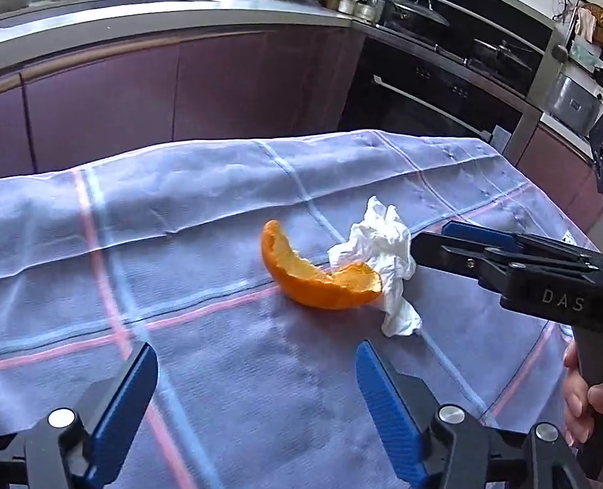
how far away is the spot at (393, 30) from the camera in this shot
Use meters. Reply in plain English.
In camera coordinates, the spot at (393, 30) has a depth of 1.331 m.
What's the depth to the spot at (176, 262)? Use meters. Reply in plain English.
The distance between the lens and the spot at (176, 262) is 0.206 m.
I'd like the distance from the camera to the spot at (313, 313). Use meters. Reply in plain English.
The distance between the camera and the spot at (313, 313) comes out to 0.210 m.
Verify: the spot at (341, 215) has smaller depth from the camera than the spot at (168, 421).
No
